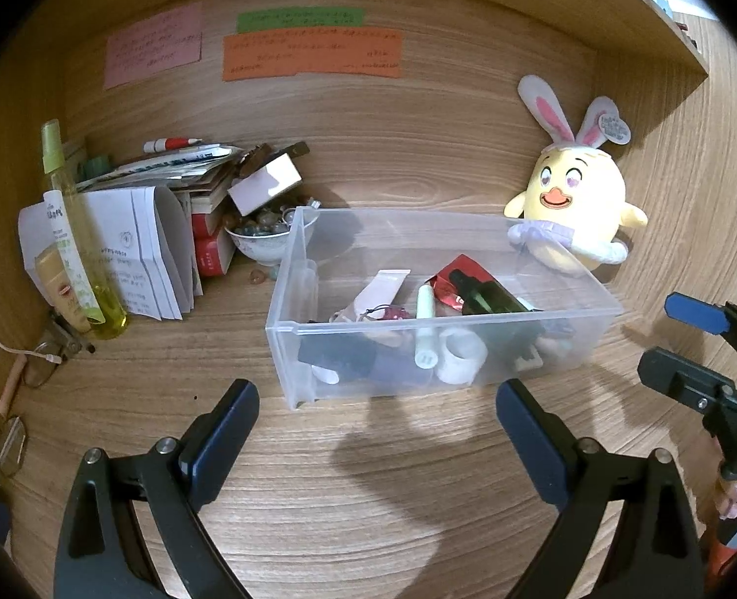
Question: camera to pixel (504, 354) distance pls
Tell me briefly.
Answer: Depth: 18.9cm.

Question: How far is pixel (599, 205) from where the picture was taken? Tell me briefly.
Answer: About 26.6cm from the camera.

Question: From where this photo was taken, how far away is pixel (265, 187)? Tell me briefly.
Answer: About 27.7cm from the camera.

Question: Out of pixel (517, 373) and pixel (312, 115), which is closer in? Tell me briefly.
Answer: pixel (517, 373)

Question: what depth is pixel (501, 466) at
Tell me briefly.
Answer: Approximately 16.1cm.

